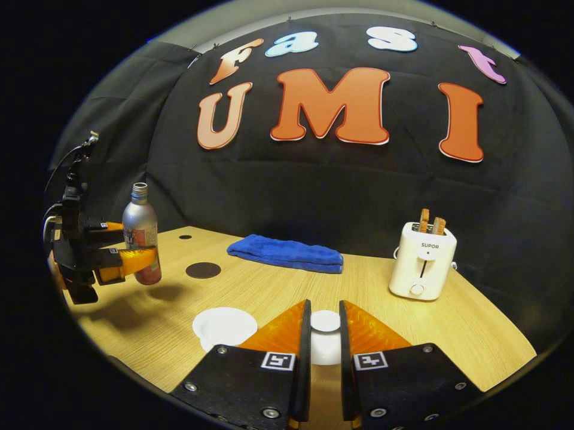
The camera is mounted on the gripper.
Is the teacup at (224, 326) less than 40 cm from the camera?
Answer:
Yes.
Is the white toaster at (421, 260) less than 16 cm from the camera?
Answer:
No.
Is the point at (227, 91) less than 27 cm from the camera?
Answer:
No.
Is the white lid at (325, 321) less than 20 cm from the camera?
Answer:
Yes.
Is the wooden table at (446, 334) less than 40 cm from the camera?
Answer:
Yes.
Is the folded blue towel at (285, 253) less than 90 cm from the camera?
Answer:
Yes.
